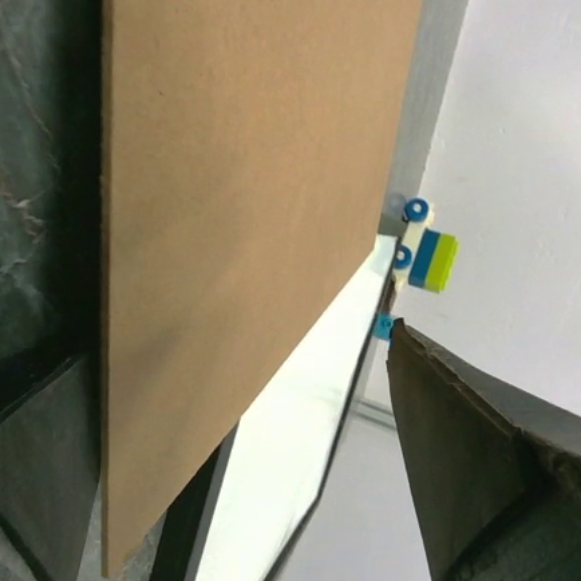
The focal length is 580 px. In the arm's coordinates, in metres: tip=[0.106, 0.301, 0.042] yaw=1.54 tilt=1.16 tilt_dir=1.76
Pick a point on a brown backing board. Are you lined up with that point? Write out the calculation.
Brown backing board: pixel (259, 39)
Where the gripper would land if it went straight down: (185, 315)
Offset right in the image ≈ 0.051 m
Offset up in the image ≈ 0.057 m
Image right, in the arm's axes = (cos(yaw), sin(yaw)) = (cos(1.54), sin(1.54)) = (0.031, 1.000)
Image up, in the arm's axes = (-sin(yaw), cos(yaw)) = (-1.000, 0.031)
Move = offset right · image right + offset up · image up = 0.051 · (0.031, 1.000) + 0.057 · (-1.000, 0.031) = (-0.055, 0.053) m
Target = tip + move = (0.106, 0.301) + (-0.055, 0.053) = (0.051, 0.354) m
Length of the move = √((-0.055)² + 0.053²) = 0.076 m
Lined up (within 0.02 m)? 0.076 ≥ 0.02, so no
